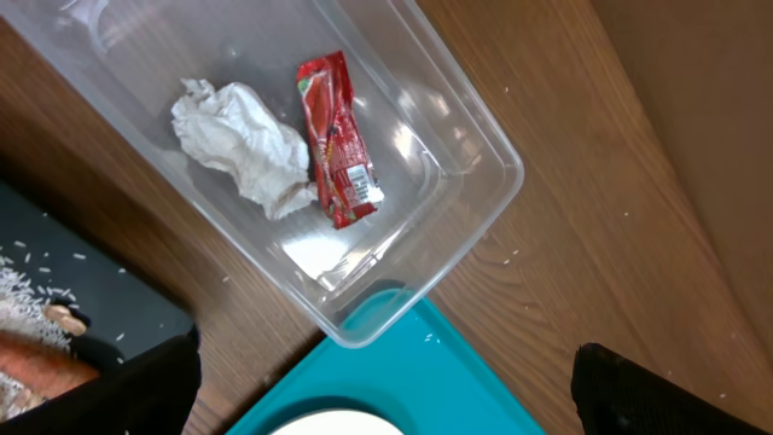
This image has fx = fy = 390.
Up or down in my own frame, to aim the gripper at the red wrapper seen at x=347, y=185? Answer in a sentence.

To aim directly at the red wrapper seen at x=347, y=185, the end effector must shift, in its own frame, down.

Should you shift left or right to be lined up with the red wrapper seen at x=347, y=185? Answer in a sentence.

With the gripper as reference, the red wrapper seen at x=347, y=185 sits to the left.

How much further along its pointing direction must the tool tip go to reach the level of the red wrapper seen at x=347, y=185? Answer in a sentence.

The approach depth from the fingertips to the red wrapper seen at x=347, y=185 is about 9.3 in.

